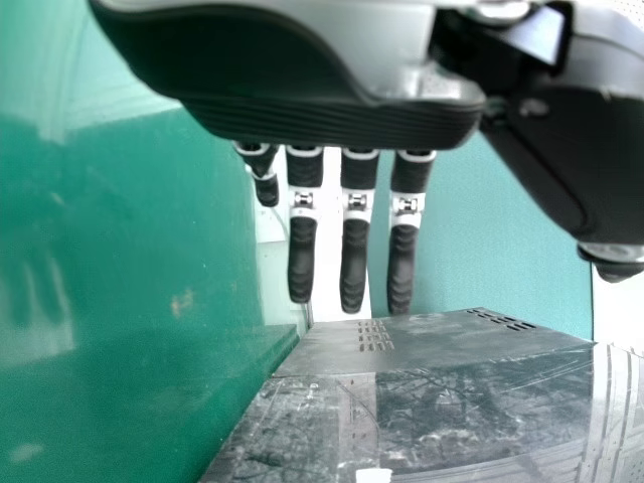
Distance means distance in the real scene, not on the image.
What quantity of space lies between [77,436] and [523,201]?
0.731m

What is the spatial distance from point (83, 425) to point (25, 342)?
35 mm

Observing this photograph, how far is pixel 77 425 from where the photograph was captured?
0.099 meters

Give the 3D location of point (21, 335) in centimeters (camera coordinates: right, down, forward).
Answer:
(-8.4, 2.9, 8.4)

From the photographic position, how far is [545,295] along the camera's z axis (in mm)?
674

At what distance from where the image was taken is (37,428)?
0.082 metres

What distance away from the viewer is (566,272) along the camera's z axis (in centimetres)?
67.6

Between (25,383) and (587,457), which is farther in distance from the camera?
(587,457)

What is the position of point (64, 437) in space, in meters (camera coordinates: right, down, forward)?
(-0.080, 0.062, 0.091)

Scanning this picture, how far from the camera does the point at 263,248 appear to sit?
37.7 cm

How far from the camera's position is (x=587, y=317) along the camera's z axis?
677 millimetres

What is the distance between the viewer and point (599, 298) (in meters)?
0.672

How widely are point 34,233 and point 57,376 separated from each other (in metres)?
0.043

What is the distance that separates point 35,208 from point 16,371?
0.047 meters

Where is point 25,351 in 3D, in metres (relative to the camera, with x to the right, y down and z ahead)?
(-0.084, 0.033, 0.085)

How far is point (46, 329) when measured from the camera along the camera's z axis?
0.312ft

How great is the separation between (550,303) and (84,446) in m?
0.766

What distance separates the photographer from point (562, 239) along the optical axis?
0.674m
